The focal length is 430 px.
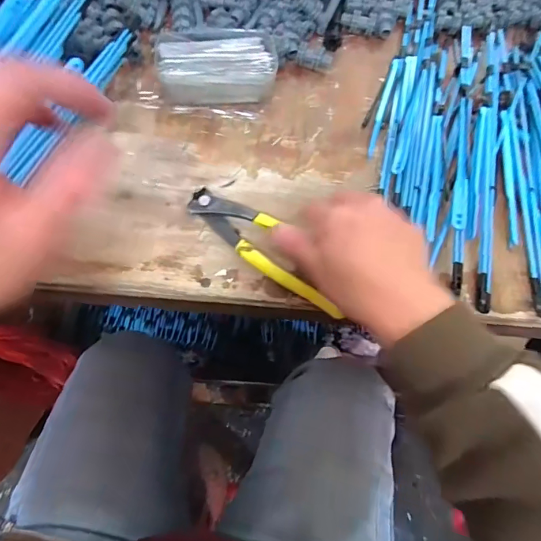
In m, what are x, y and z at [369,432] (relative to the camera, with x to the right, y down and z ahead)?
(0.102, 0.166, 0.451)

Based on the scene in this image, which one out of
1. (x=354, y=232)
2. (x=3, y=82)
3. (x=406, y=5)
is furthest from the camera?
(x=406, y=5)

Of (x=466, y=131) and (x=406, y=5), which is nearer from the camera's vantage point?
(x=466, y=131)

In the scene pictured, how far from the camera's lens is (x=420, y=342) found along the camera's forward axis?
247mm

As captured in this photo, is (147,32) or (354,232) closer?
(354,232)

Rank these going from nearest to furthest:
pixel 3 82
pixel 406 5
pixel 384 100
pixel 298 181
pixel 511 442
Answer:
pixel 3 82
pixel 511 442
pixel 298 181
pixel 384 100
pixel 406 5

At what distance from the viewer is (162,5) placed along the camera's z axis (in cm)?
48.0

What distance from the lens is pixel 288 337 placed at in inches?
33.29

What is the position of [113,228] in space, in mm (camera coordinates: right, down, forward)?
(-138, -38, 372)

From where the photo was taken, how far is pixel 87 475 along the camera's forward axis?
473 millimetres

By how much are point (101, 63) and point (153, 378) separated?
0.36 meters

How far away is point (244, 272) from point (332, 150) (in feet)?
0.53

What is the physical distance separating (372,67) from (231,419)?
2.937ft

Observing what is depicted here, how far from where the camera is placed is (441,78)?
470 mm

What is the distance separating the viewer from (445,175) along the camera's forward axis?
40.3 centimetres

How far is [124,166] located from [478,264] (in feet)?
1.11

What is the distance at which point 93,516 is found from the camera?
0.46 meters

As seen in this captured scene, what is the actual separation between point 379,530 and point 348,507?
1.56 inches

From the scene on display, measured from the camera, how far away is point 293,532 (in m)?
0.41

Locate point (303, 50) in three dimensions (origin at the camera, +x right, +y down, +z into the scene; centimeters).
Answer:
(3.6, -24.2, 45.6)

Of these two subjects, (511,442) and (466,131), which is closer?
(511,442)

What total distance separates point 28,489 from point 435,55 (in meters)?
0.65

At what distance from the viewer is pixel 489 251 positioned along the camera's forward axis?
38.2 cm
